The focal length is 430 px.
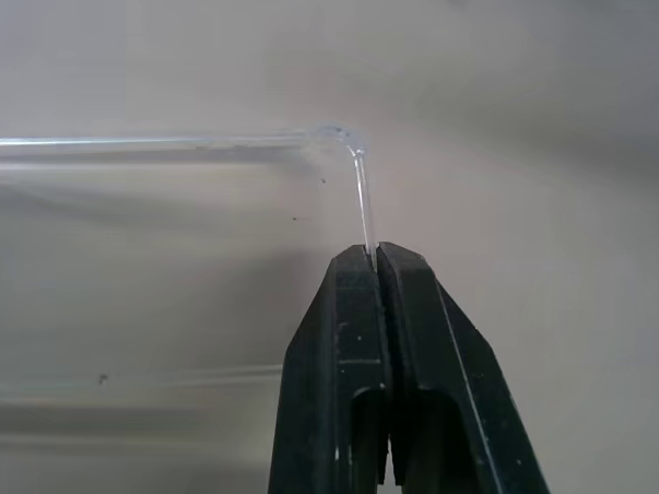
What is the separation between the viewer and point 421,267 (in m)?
0.077

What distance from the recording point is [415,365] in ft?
0.194

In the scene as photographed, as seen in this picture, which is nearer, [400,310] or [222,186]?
[400,310]

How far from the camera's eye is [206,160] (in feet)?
0.405

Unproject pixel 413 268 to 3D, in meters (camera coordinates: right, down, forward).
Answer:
(0.015, 0.004, 0.076)

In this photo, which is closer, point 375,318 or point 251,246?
point 375,318

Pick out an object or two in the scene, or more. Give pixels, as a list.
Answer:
- plain beige table (555, 142)
- clear plastic phone case (151, 265)

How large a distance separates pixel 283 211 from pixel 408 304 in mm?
63

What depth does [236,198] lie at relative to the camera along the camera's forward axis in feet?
0.399

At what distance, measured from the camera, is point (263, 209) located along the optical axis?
0.122 metres

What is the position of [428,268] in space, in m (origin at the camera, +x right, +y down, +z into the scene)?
(0.018, 0.004, 0.077)

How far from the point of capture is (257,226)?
0.120 metres

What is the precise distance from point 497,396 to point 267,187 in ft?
0.282

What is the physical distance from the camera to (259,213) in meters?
0.121

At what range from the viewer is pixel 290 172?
0.413ft

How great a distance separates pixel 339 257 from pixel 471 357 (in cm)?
3.2

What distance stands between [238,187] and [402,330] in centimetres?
7.5
